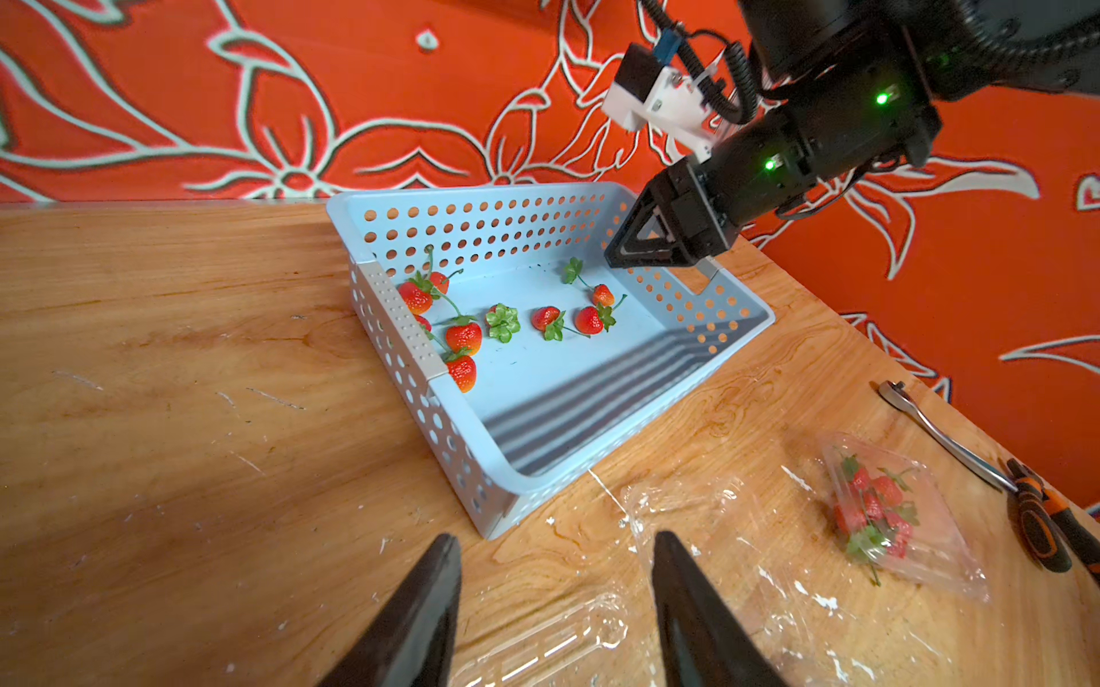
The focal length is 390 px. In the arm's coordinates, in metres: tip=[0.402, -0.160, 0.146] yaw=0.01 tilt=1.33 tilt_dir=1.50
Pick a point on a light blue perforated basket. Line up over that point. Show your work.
Light blue perforated basket: pixel (559, 399)
Where the gripper would land: (470, 665)
Error right in the picture ≈ 0.044 m
Error up in the picture ≈ 0.152 m
Picture right, in the arm's axes = (cos(yaw), sin(yaw)) = (cos(0.01), sin(0.01)) = (1.000, 0.010)
Picture up, in the arm's axes = (-sin(yaw), cos(yaw)) = (-0.010, 1.000)
Move = error right × picture right + error up × picture up = 0.044 × (1.000, 0.010) + 0.152 × (-0.010, 1.000) = (0.042, 0.152) m
New position = tip + move = (0.402, -0.160) + (0.042, 0.152) = (0.444, -0.008) m
Length of the move = √(0.042² + 0.152²) = 0.158 m
Lined up before moving (within 0.02 m)? 0.158 ≥ 0.02, so no
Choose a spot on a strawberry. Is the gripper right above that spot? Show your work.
Strawberry: pixel (884, 485)
Where the gripper would land: (470, 665)
Error right in the picture ≈ 0.305 m
Error up in the picture ≈ 0.114 m
Picture right, in the arm's axes = (cos(yaw), sin(yaw)) = (cos(0.01), sin(0.01)) = (1.000, 0.010)
Picture up, in the arm's axes = (-sin(yaw), cos(yaw)) = (-0.010, 1.000)
Move = error right × picture right + error up × picture up = 0.305 × (1.000, 0.010) + 0.114 × (-0.010, 1.000) = (0.304, 0.117) m
New position = tip + move = (0.402, -0.160) + (0.304, 0.117) = (0.706, -0.043) m
Length of the move = √(0.304² + 0.117²) = 0.326 m
Lined up (within 0.02 m)? 0.326 ≥ 0.02, so no
